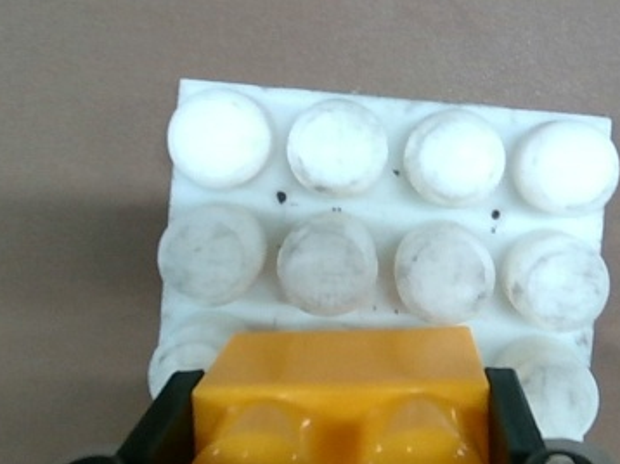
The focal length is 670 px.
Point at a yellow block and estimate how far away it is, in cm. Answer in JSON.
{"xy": [335, 426], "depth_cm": 13.7}
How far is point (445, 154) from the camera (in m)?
0.179
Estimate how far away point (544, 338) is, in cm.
18.7
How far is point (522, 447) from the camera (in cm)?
12.0
